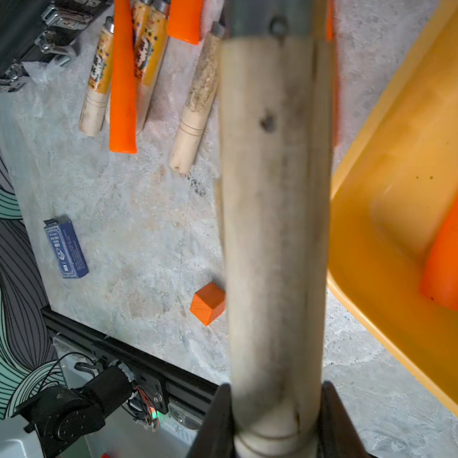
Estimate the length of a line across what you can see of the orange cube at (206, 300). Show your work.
Real size: about 3.7 cm
Endpoints: (197, 291), (220, 314)
Size in the image = sqrt((220 - 197)^2 + (314 - 291)^2) = 33 px
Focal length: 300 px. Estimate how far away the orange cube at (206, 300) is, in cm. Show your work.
Distance = focal length * real size / size in the image = 300 * 3.7 / 33 = 33.6 cm
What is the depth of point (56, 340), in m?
0.690
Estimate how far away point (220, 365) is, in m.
0.406
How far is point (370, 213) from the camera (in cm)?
23.3
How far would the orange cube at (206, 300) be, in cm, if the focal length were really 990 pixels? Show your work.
Distance = focal length * real size / size in the image = 990 * 3.7 / 33 = 111.0 cm
